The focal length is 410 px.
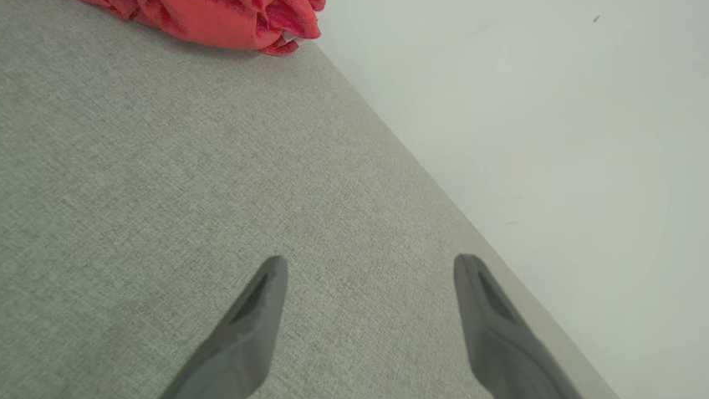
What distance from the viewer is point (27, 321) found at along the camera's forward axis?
5.31 inches

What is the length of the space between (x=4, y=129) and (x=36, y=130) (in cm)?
1.1

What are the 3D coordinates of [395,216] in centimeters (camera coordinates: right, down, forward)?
(3.5, 1.4, 33.9)

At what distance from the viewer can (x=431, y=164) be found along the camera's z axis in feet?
2.19

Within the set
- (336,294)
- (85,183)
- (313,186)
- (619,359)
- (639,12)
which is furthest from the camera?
(619,359)

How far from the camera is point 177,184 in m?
0.21

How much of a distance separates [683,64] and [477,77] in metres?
0.26

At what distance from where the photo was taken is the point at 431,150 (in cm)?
65.9

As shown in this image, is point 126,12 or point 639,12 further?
point 639,12

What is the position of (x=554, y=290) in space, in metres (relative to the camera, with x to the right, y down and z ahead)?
(0.359, 0.162, 0.702)

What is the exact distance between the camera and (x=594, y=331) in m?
0.71

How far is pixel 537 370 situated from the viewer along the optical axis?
0.231 feet

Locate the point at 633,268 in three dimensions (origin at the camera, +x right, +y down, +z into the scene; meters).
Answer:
(0.467, 0.113, 0.653)

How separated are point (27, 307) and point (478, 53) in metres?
0.59

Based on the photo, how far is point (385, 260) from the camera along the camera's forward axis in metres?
0.29

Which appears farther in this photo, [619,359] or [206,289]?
[619,359]

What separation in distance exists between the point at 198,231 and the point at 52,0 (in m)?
0.14

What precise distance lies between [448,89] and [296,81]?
0.33 meters

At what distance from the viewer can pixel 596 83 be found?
57.1 centimetres

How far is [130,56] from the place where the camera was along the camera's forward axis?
235 mm

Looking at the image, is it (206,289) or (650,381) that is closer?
(206,289)

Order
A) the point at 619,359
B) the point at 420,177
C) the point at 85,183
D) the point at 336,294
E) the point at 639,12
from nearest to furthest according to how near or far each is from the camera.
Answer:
the point at 85,183 < the point at 336,294 < the point at 420,177 < the point at 639,12 < the point at 619,359

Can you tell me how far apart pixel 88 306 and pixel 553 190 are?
642 millimetres
